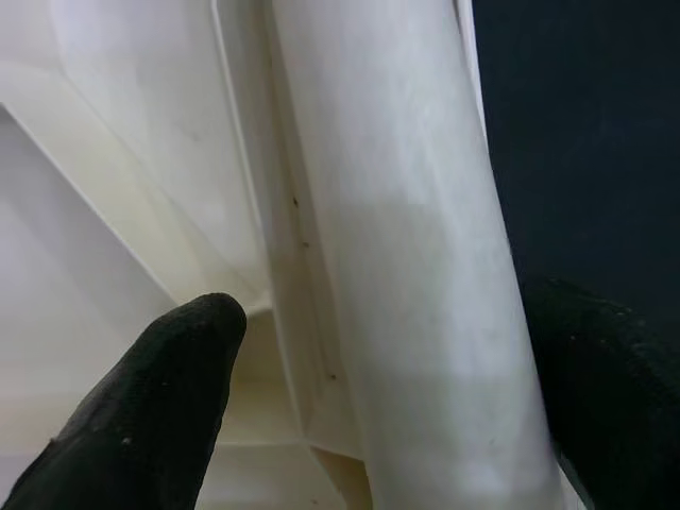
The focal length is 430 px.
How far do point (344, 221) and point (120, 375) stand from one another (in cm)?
4.4

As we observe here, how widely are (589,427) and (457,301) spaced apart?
0.028 meters

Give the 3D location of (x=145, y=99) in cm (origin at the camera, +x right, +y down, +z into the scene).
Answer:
(-6.4, -5.1, 13.6)

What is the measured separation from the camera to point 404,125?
6.9cm

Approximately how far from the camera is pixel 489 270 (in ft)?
0.232

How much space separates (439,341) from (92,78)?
14.0cm

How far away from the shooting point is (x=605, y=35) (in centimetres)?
12.5

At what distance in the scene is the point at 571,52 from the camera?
0.128 metres

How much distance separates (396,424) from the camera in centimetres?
7.4

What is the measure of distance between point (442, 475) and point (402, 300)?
3.1 centimetres

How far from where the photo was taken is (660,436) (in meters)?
0.057

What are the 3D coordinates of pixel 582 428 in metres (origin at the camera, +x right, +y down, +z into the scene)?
(0.038, 0.027, 0.068)

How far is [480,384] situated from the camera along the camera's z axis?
69mm

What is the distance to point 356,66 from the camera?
0.226 ft

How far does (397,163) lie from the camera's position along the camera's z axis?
6.9 cm

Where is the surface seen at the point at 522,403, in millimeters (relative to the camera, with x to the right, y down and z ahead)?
(29, 23, 71)

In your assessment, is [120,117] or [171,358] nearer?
[171,358]

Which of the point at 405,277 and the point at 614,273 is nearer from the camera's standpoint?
the point at 405,277

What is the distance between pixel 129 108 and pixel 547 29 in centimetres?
13.3

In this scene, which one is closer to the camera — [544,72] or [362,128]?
[362,128]

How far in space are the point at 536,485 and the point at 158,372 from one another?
0.208ft
